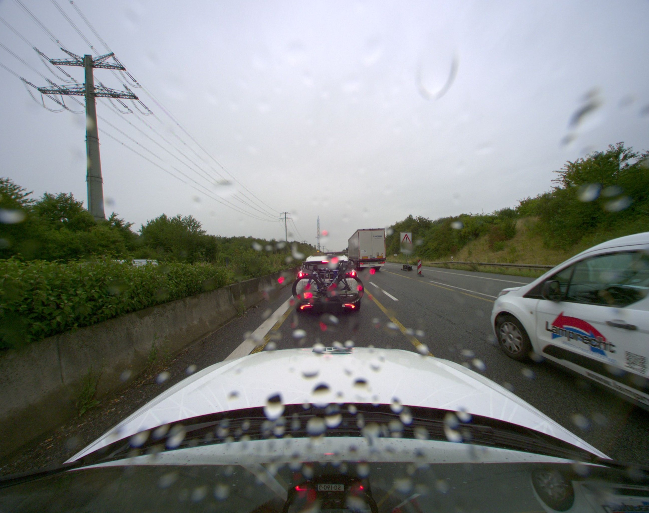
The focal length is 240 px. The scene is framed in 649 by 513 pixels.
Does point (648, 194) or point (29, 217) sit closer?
point (648, 194)

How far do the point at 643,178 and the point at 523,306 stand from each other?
25204 mm

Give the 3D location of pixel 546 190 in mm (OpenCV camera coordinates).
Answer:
(21419, -6239, 23938)

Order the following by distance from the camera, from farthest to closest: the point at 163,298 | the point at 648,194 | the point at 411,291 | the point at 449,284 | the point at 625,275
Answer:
the point at 648,194
the point at 449,284
the point at 411,291
the point at 163,298
the point at 625,275

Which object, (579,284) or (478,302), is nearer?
(579,284)

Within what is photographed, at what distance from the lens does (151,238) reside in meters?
41.3

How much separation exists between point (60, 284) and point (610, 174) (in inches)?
1139

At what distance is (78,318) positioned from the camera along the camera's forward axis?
2508 millimetres

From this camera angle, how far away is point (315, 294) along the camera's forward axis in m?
5.62

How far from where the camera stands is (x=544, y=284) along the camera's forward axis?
118 inches

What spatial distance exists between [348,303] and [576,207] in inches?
1036

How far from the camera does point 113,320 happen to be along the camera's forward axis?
3.00 metres

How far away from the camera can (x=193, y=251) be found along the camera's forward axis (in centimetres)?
4266

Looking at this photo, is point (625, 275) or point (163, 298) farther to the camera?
point (163, 298)

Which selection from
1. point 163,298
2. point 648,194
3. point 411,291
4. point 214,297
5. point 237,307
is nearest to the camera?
point 163,298

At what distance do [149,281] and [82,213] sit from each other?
40527 mm

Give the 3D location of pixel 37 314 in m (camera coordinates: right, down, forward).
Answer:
(-2.73, 0.55, 2.28)

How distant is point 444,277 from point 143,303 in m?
16.0

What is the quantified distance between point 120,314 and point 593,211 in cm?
2928

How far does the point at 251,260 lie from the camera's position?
29.7 ft

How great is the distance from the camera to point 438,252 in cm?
3892

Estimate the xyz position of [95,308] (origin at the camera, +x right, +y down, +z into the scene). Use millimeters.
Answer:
(-2571, 586, 2673)

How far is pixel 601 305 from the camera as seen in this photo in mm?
2413
